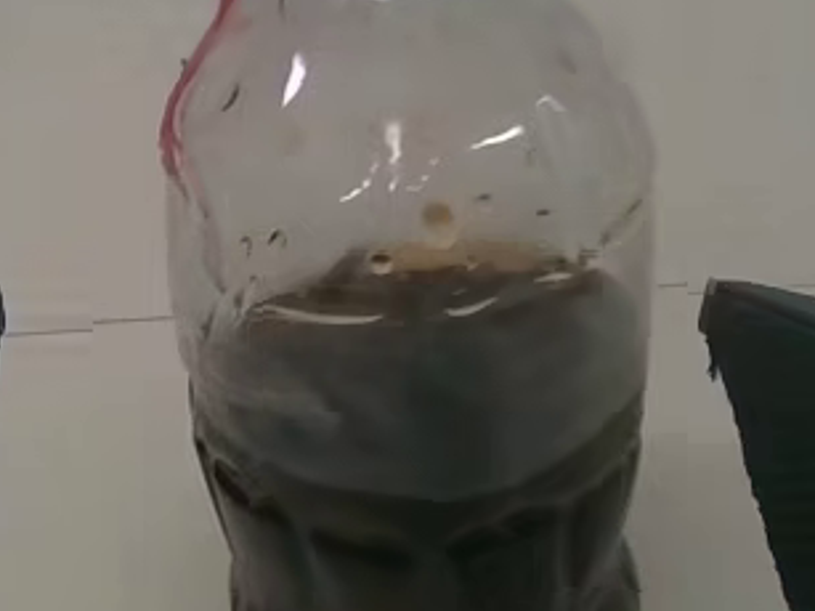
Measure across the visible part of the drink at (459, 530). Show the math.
Physical size ~ 5.5 cm
Edges: (224, 526), (619, 534)
Size in pixels = sqrt((619 - 224)**2 + (534 - 526)**2) = 395 px
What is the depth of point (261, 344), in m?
0.13
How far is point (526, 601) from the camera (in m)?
0.14
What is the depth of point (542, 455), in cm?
12.9
